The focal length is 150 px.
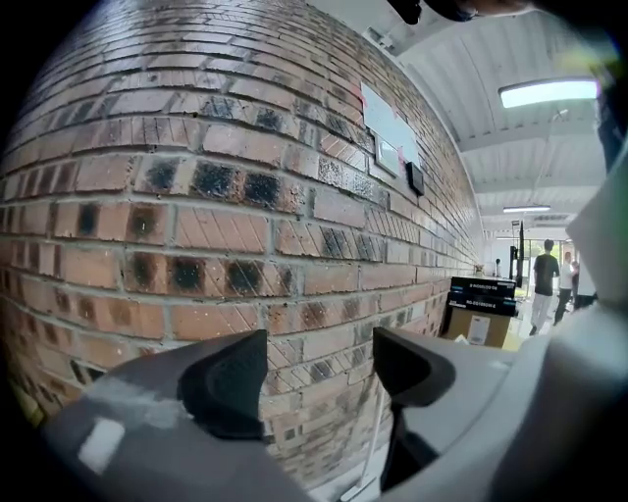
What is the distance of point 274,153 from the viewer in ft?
0.610

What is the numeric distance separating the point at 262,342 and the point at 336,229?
20.0 cm

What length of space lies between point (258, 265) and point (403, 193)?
40.0cm

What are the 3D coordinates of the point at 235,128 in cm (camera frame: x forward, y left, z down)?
(15.5, 11.6, -17.7)

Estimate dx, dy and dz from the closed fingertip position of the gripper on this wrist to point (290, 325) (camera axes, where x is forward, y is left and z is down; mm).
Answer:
(98, 48, 51)

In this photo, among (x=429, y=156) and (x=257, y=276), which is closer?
(x=257, y=276)

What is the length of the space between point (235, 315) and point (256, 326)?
34mm

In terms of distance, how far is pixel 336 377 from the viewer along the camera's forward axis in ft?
0.843

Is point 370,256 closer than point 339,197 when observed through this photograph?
No

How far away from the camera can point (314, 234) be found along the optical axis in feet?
0.731

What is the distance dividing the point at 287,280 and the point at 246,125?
0.770 ft

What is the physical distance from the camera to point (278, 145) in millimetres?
188

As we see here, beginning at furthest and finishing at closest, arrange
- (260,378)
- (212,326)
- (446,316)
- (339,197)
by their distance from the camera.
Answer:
(446,316) > (339,197) > (212,326) > (260,378)

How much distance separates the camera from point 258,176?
0.178 m

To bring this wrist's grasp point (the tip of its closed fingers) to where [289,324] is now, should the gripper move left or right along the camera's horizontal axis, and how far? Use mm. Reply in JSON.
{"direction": "left", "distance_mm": 49}

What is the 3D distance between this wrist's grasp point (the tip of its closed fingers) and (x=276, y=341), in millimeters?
133

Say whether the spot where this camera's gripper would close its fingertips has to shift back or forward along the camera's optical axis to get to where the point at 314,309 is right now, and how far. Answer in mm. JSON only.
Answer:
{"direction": "forward", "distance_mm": 117}

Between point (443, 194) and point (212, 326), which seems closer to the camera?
point (212, 326)

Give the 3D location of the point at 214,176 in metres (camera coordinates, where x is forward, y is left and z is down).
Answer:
(0.150, 0.128, -0.097)

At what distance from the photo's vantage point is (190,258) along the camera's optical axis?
142mm

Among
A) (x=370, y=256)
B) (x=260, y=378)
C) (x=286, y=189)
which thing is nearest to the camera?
(x=260, y=378)

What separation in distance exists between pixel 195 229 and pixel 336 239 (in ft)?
0.655

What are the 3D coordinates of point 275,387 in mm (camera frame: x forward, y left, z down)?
(193, 70, 221)

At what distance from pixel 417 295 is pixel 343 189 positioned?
0.403 m

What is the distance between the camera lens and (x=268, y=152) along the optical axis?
0.182 m

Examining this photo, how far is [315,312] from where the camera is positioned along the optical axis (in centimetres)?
22.8

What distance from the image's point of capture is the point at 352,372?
281 millimetres
